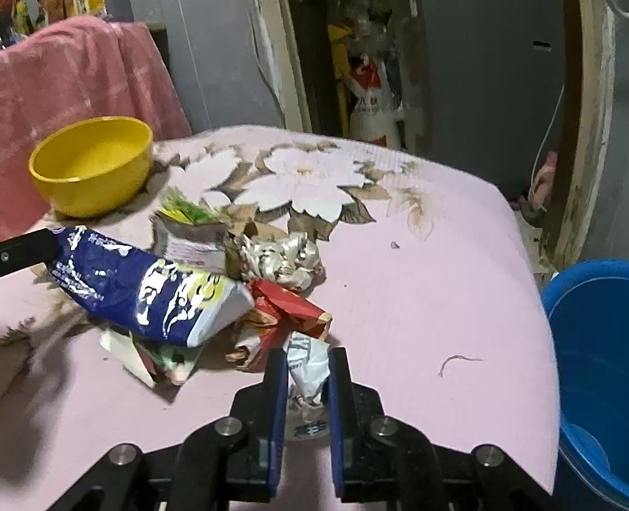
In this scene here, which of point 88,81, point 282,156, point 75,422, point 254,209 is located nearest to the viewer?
point 75,422

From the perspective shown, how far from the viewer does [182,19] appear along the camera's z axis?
55.1 cm

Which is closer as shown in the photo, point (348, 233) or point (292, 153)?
point (348, 233)

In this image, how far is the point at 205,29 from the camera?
567 mm

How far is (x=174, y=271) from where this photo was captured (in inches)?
6.74

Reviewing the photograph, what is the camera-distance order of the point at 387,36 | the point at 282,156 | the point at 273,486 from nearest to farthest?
the point at 273,486, the point at 282,156, the point at 387,36

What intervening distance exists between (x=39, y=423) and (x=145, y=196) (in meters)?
0.244

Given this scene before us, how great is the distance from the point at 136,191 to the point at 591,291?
18.96 inches

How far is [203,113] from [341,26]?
101.5cm

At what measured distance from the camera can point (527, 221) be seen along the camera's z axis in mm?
1017

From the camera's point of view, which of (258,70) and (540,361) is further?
(258,70)

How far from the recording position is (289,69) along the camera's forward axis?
0.623 m

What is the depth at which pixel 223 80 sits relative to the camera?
637 mm

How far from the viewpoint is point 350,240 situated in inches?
9.26

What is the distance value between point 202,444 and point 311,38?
1514 mm

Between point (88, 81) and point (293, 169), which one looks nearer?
point (293, 169)

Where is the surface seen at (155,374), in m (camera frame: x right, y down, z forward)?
(-0.079, 0.058, 0.151)

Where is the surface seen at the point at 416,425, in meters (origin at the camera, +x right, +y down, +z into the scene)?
(0.044, 0.072, 0.130)

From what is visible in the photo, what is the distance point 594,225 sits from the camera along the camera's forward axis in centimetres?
68.6

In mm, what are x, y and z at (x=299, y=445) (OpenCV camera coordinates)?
(-6, 78, 127)

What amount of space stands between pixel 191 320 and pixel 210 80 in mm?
645

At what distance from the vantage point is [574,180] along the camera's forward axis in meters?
0.673

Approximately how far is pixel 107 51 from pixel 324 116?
1.160m
